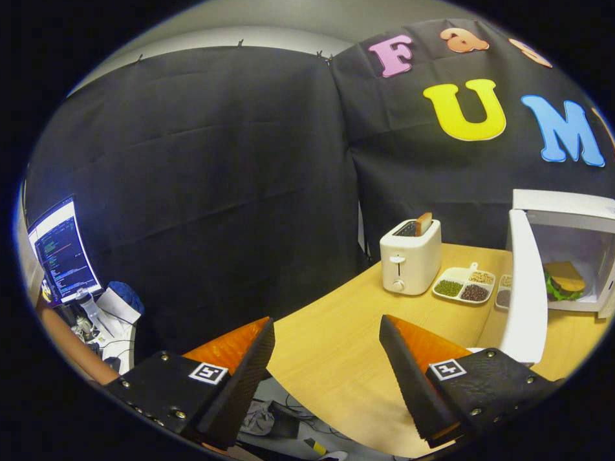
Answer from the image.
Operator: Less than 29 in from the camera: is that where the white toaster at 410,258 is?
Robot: yep
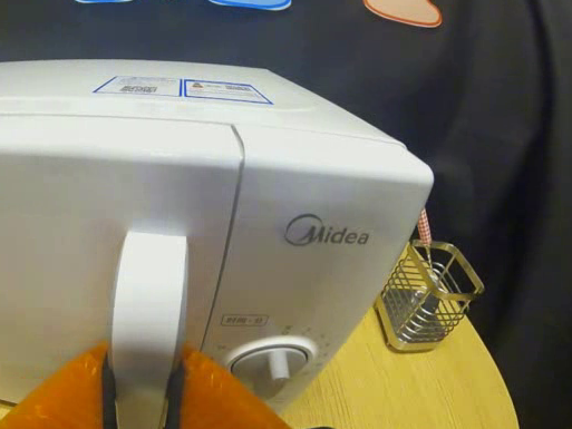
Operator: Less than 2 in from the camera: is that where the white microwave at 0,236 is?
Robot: nope
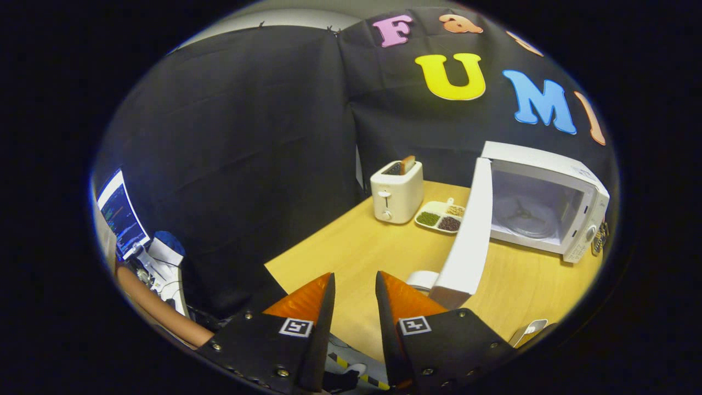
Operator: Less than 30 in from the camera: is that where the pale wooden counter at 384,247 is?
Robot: yep
